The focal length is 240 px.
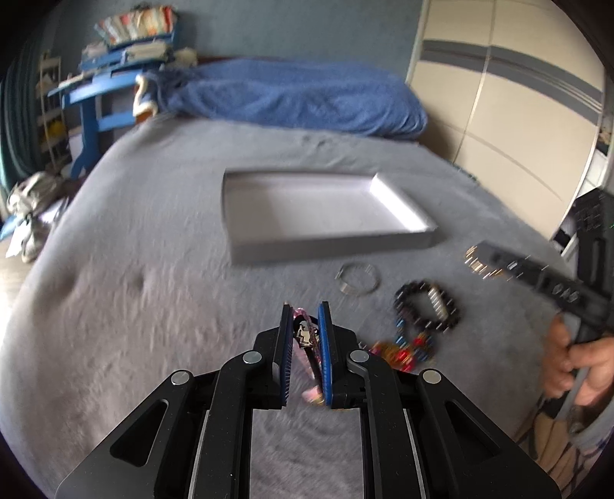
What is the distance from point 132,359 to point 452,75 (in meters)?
2.15

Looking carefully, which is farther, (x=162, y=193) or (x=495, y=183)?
(x=495, y=183)

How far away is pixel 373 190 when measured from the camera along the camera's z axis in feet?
1.48

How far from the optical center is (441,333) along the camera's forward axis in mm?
220

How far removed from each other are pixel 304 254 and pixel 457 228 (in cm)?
35.7

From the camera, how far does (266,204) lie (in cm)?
35.6

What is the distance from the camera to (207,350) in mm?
173

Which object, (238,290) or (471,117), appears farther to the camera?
(471,117)

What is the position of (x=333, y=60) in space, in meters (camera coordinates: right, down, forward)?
(0.208, -1.502, 1.381)

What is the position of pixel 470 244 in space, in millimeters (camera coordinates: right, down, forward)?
(321, -18, 383)

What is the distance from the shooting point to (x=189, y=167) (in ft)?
1.43

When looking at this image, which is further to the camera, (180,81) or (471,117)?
(471,117)

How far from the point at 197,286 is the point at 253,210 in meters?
0.15

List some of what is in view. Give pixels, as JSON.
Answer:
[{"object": "black beaded bracelet", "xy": [426, 303]}, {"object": "silver bangle", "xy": [356, 283]}]

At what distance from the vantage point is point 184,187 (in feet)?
1.20

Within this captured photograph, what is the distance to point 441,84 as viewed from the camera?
1.27 metres

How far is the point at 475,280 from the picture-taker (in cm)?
30.1

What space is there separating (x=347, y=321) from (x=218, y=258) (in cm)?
15.8
